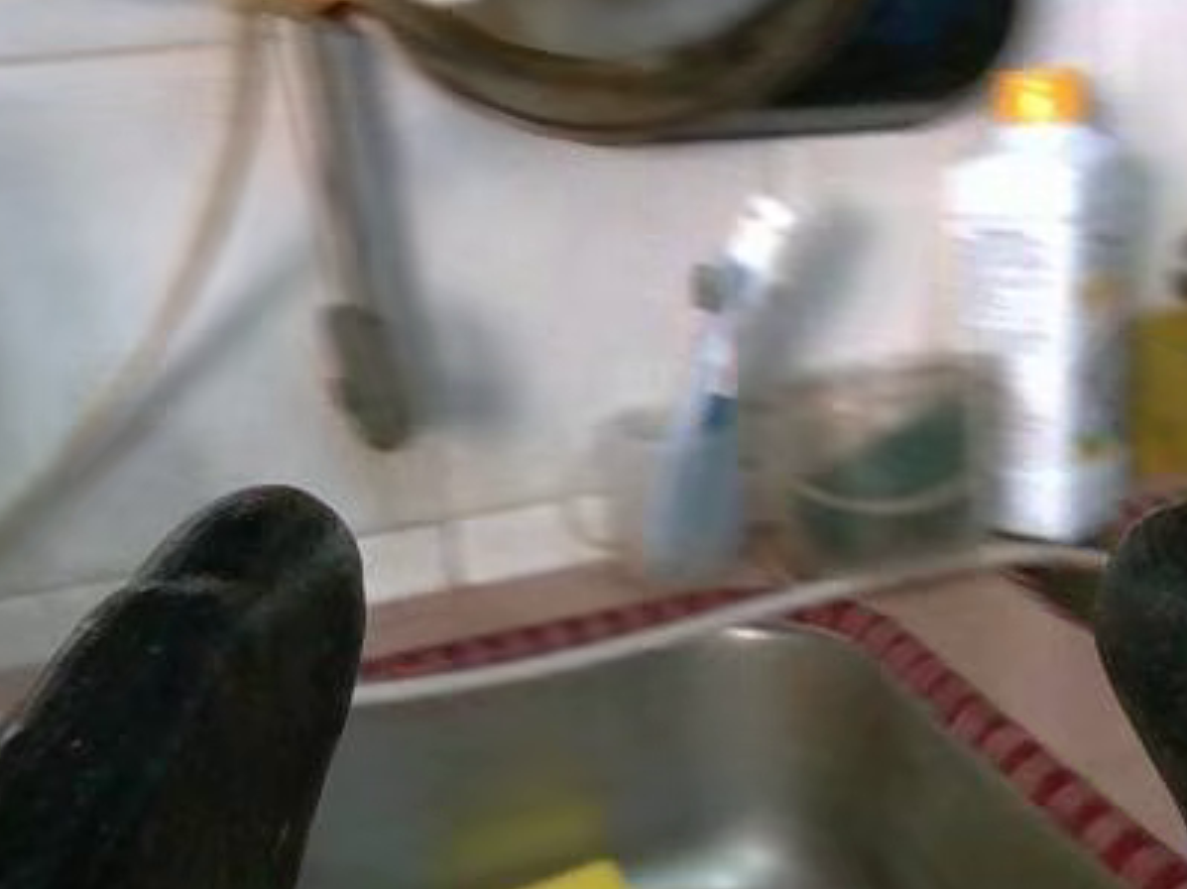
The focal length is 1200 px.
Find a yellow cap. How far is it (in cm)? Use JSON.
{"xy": [1042, 93], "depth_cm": 55.9}
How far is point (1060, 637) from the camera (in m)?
0.504
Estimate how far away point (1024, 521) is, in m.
0.596
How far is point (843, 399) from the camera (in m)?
0.547
